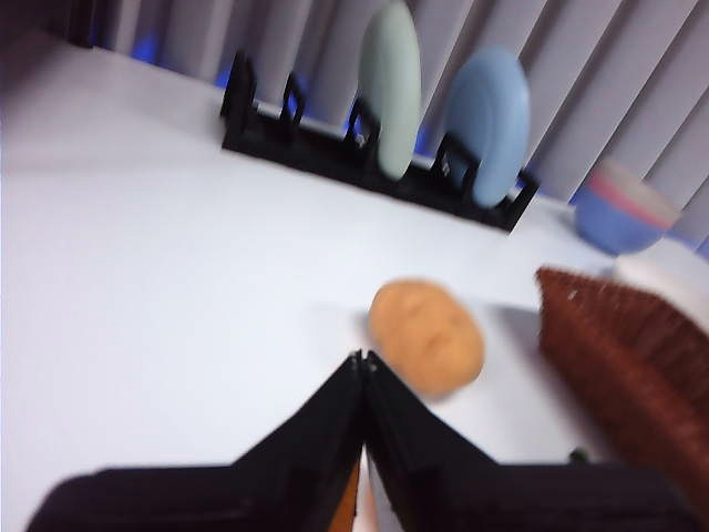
Query: Is the basket near column 650, row 398 to the right or left of the gripper in the image?
[A] right
[B] left
Result: A
Query: On which side of the tan potato do the gripper's jaws appear in the photo, left or right?
[A] left
[B] right
Result: A
